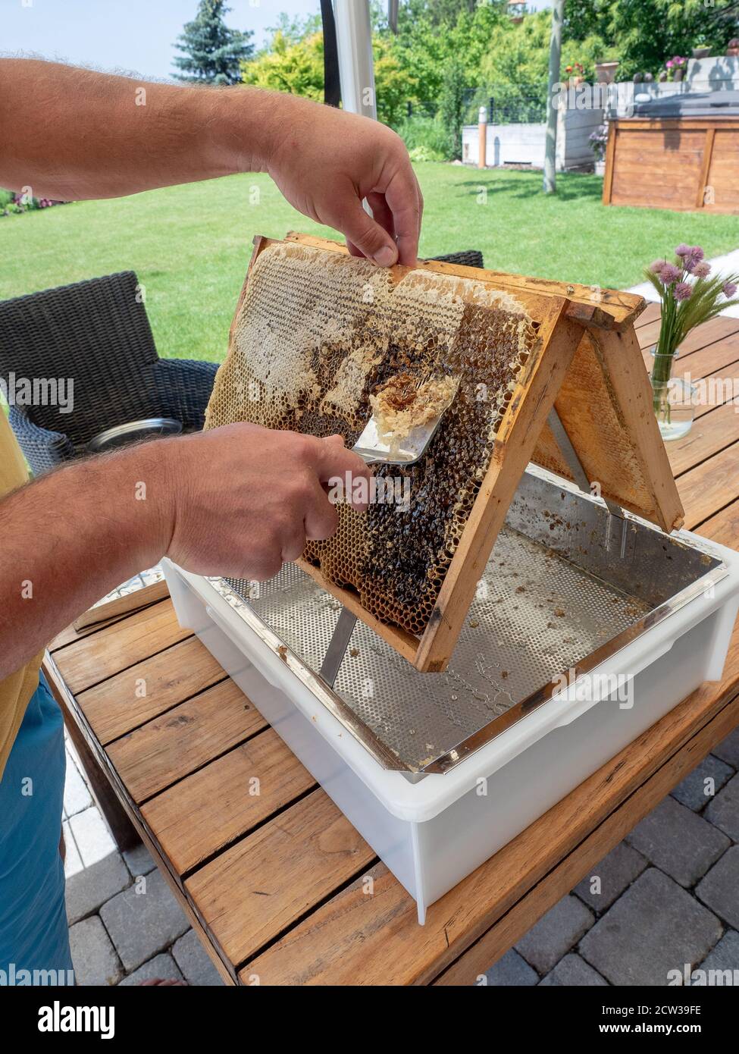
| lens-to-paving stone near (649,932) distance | 111.5 cm |
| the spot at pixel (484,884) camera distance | 76.1 cm |
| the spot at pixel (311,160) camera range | 81.6 cm |
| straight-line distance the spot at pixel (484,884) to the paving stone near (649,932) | 49.2 cm |
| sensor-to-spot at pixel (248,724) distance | 91.0 cm |
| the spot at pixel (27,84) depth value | 84.3 cm |
